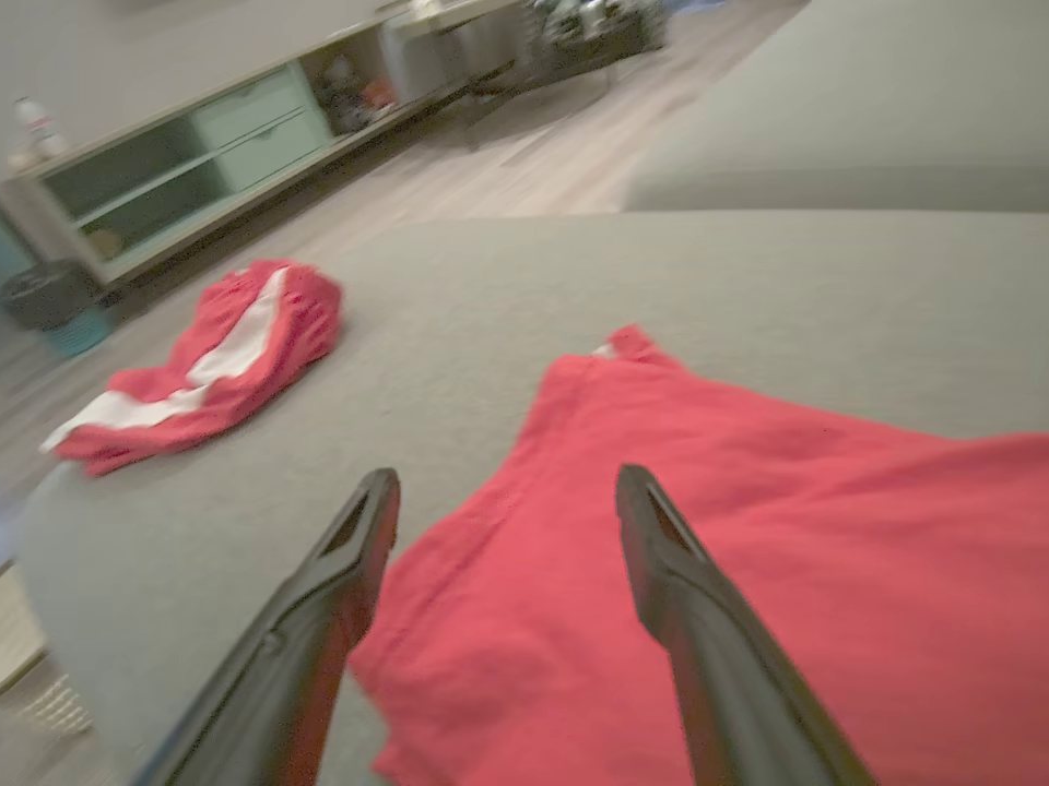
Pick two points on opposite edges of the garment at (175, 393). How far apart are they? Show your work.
Physical span ≈ 22.6 cm
Opposite edges: (85, 466), (323, 276)
Span in the image = √((323 − 85)² + (466 − 276)²) = 305 px
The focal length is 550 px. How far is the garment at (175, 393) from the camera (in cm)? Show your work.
Depth = focal length × physical span / span in the image = 550 × 22.6 / 305 = 40.8 cm
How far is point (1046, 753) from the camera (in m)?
0.106
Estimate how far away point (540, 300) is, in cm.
36.1
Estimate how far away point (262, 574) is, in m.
0.265
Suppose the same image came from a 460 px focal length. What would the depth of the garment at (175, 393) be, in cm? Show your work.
Depth = focal length × physical span / span in the image = 460 × 22.6 / 305 = 34.1 cm
